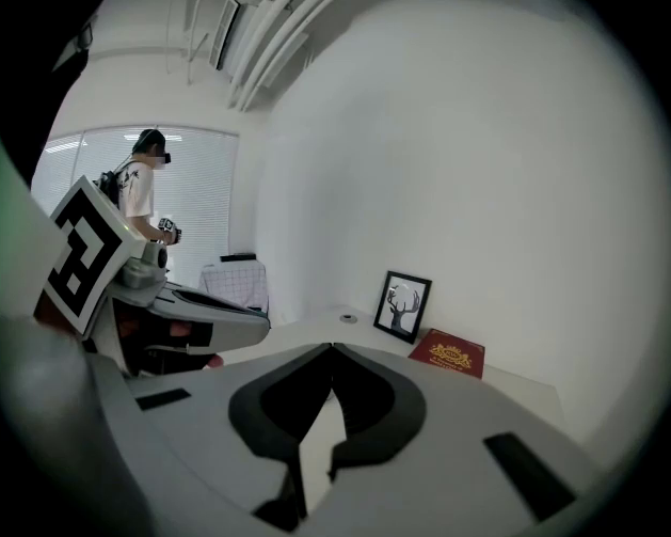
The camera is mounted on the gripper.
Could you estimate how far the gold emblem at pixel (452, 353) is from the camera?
31.8 cm

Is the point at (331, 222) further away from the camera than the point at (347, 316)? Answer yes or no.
yes

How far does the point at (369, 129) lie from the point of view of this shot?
53.1 cm

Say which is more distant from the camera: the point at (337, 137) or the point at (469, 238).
the point at (337, 137)

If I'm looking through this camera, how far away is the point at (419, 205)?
44.5 cm

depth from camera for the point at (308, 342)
44.6 cm

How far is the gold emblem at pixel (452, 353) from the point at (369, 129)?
82.8 cm

